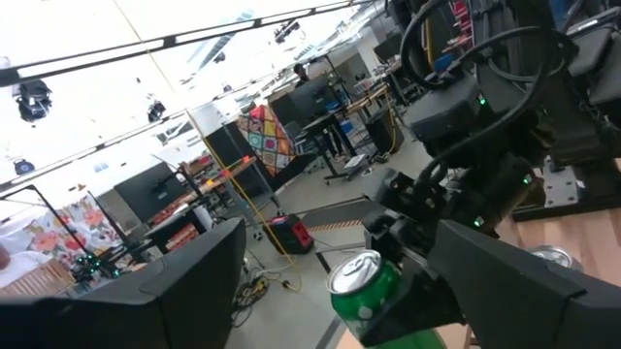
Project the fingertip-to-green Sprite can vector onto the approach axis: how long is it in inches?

around 4.7 inches

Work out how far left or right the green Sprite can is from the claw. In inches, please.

1.3 inches right

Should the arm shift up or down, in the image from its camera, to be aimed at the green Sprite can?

down

